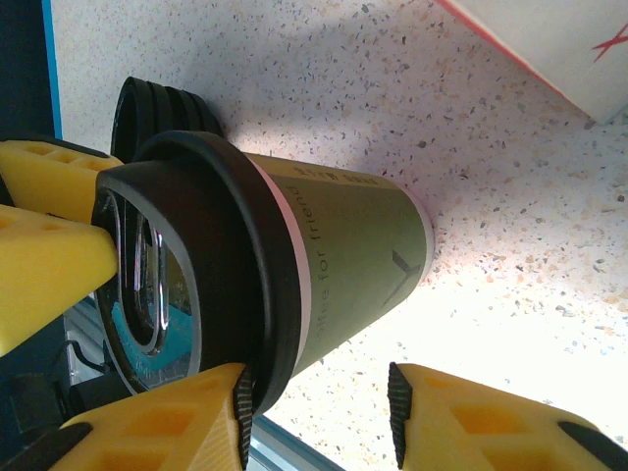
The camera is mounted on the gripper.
- the speckled beige table at (510, 196) depth value: 150 millimeters
- viewer distance to pixel (322, 59): 207 millimeters
- closer one (pixel (461, 399), pixel (602, 270)): pixel (461, 399)
- pixel (349, 125) range from camera: 199 millimeters
- true distance pixel (41, 25) to pixel (602, 270): 755 millimeters
- estimated depth of pixel (420, 179): 176 millimeters
